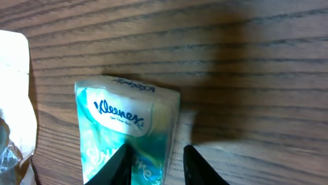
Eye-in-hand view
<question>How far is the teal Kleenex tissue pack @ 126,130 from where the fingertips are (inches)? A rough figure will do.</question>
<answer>1 in.</answer>
